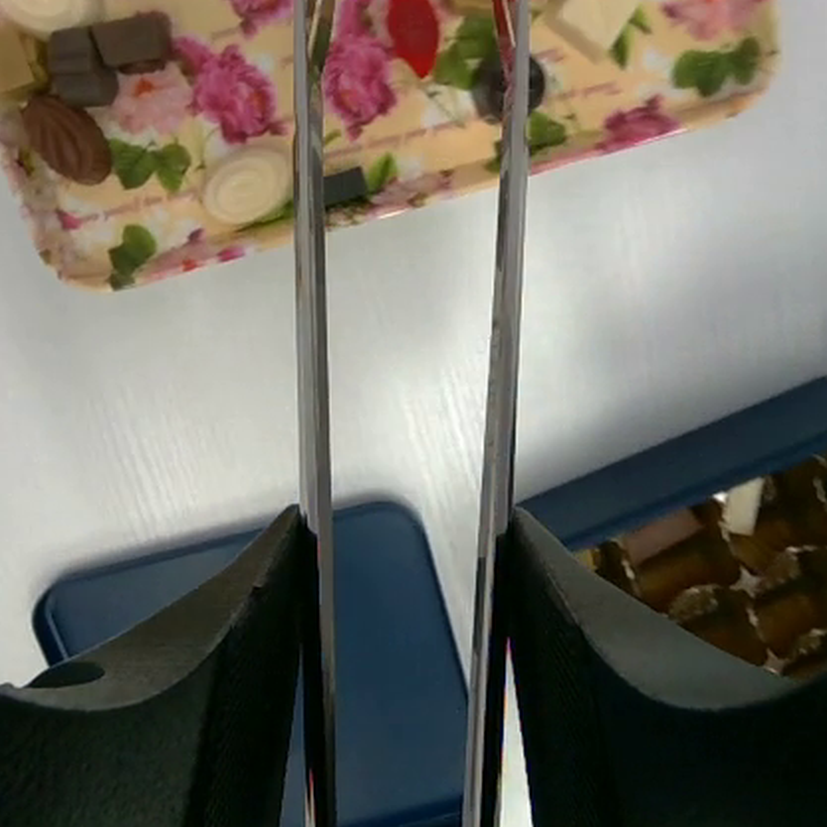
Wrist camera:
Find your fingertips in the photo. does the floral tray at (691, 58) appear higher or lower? Higher
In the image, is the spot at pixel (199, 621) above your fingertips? No
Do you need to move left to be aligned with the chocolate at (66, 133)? Yes
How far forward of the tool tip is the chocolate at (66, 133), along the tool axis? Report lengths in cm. 18.7 cm
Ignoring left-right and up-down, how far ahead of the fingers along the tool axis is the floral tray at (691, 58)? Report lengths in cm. 22.5 cm
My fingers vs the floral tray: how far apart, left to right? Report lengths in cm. Right: 11.1 cm
